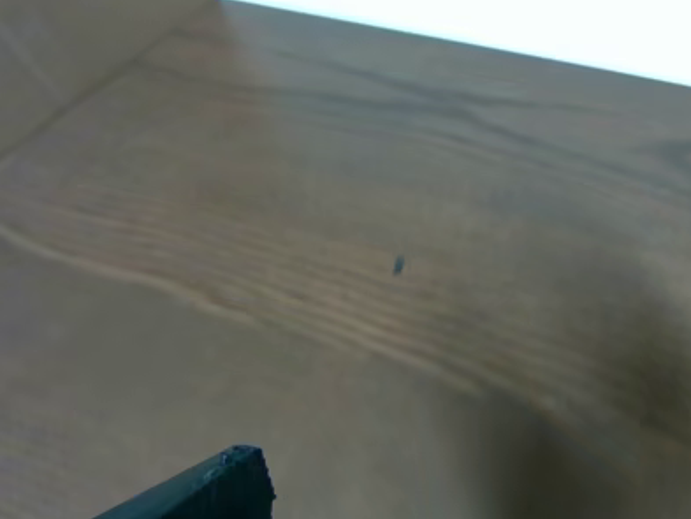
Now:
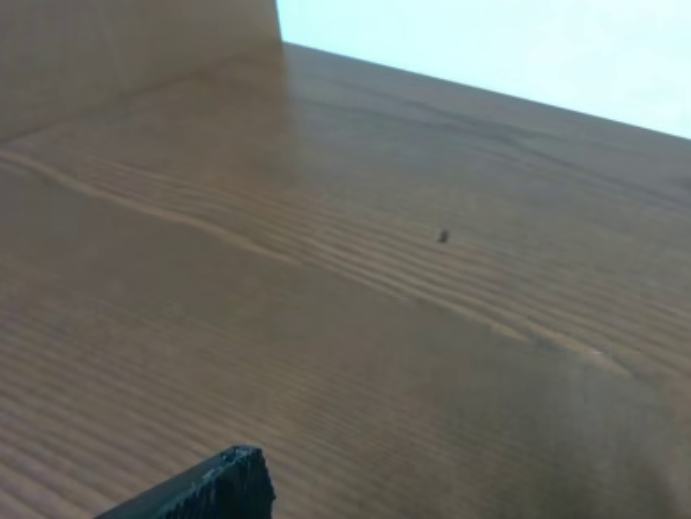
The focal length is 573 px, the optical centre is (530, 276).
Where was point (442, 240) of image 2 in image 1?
[397, 270]
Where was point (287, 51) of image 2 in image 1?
[226, 11]
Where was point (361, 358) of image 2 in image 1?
[322, 433]
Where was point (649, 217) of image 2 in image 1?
[616, 207]
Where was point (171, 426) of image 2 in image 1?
out of view
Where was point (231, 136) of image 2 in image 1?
[175, 153]
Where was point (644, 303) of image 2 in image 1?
[603, 330]
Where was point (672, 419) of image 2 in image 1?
[622, 474]
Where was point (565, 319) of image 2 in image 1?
[521, 360]
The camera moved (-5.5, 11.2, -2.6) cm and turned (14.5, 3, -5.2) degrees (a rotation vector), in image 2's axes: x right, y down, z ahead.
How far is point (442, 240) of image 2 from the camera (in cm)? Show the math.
In image 1: (397, 270)
Lens distortion: small
Without the rotation = (397, 270) rotated by (-14.5, -3, 5.2) degrees = (355, 404)
Disparity in y = 404 - 240 = 164 px
Pixels from centre = 404 - 276 = 128 px
Depth = (focal length * move down - pixels from centre * move ahead) / disparity = (573 * 11.2 - 128 * (-2.6)) / 164 = (6417.6 - (-332.8)) / 164 = 6750.4 / 164 = 41.2 cm
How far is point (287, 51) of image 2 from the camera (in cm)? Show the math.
In image 1: (226, 11)
Lens distortion: small
Without the rotation = (226, 11) rotated by (-14.5, -3, 5.2) degrees = (232, 141)
Disparity in y = 141 - 51 = 90 px
Pixels from centre = 141 - 276 = -135 px
Depth = (focal length * move down - pixels from centre * move ahead) / disparity = (573 * 11.2 - (-135) * (-2.6)) / 90 = (6417.6 - 351) / 90 = 6066.6 / 90 = 67.4 cm
